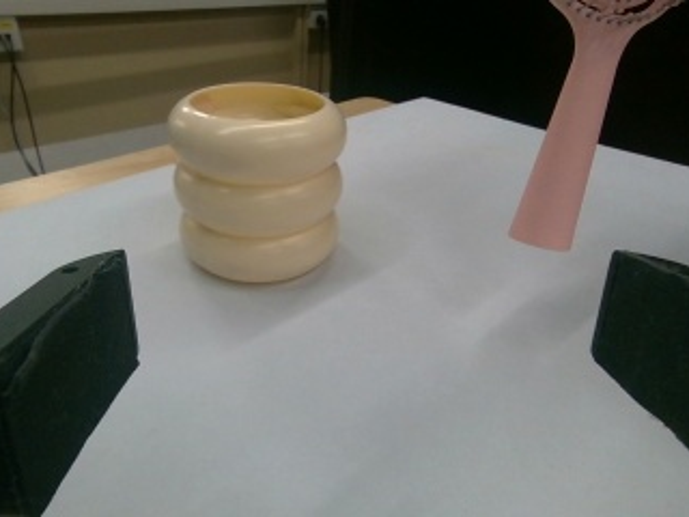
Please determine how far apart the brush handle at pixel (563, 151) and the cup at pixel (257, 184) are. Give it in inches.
~6.1 inches
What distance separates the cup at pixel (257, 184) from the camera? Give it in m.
~0.247 metres
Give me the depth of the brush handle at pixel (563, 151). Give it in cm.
~23.8 centimetres
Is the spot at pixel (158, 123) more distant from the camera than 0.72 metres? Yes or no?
yes
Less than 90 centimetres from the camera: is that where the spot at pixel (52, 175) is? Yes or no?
yes
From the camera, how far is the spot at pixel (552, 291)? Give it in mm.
~304 millimetres
